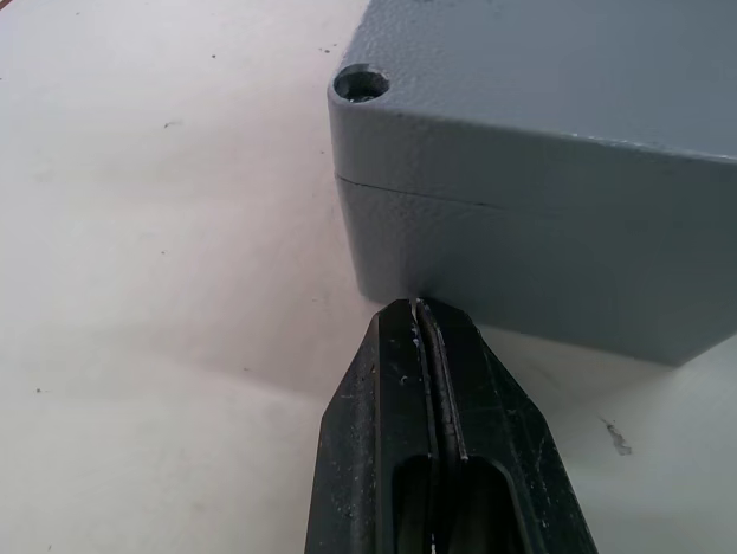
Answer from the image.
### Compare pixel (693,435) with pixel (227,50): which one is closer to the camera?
pixel (693,435)

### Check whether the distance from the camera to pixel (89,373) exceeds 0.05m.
yep

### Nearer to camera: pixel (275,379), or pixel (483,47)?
pixel (483,47)

